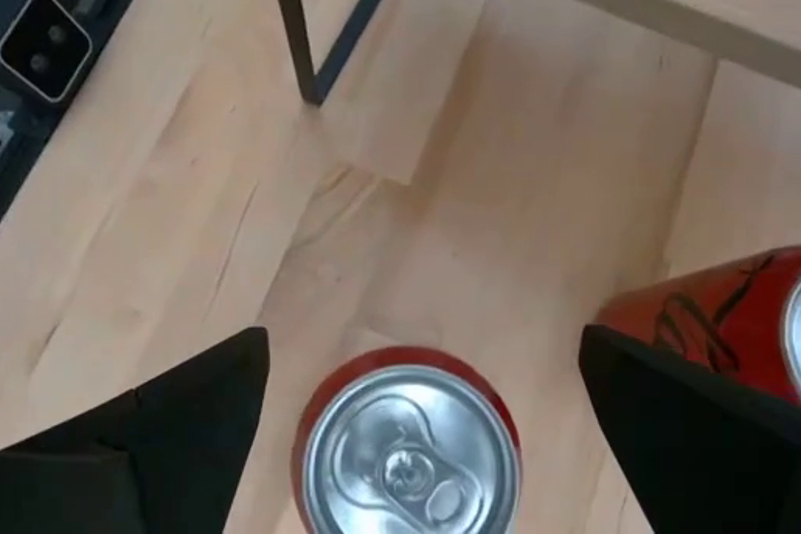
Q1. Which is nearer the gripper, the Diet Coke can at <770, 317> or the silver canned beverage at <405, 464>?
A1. The silver canned beverage.

